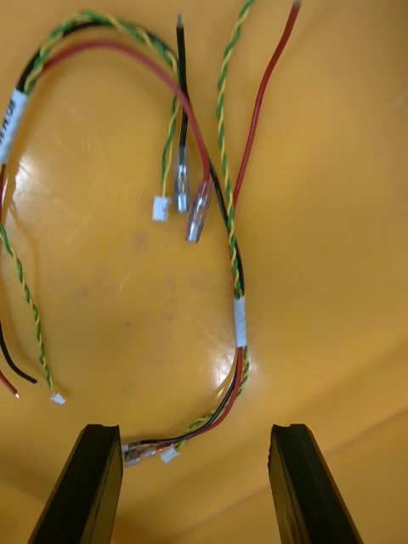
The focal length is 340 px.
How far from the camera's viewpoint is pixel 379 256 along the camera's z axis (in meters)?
0.132

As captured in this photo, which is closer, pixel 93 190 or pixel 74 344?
pixel 93 190

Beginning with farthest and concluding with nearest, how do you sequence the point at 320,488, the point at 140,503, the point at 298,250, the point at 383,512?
1. the point at 140,503
2. the point at 383,512
3. the point at 298,250
4. the point at 320,488

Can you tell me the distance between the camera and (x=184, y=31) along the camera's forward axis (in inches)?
3.90

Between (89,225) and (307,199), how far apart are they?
80mm

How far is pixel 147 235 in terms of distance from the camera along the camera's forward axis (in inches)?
4.96

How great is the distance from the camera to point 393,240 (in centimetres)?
12.9

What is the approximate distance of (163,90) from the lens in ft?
0.346

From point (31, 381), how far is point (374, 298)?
155mm

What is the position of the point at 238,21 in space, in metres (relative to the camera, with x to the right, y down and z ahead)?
(0.012, -0.074, 0.098)

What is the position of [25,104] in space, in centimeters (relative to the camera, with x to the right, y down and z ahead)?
(-5.2, -5.1, 10.1)

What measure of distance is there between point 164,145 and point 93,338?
0.086 metres

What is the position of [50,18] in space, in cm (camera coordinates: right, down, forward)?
(-4.3, -7.4, 9.7)

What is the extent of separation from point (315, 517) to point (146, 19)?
5.35 inches

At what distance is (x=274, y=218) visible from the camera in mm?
124

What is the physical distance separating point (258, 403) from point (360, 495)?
6.8cm

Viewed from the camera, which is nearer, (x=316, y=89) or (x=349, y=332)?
(x=316, y=89)

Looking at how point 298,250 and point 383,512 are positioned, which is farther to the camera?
point 383,512

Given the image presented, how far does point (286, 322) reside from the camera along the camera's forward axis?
5.69 inches

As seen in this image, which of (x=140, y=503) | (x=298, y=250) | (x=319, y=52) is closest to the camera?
(x=319, y=52)

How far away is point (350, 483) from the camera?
6.68 inches

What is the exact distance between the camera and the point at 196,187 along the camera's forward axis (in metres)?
0.117

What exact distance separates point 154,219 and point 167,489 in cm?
16.2
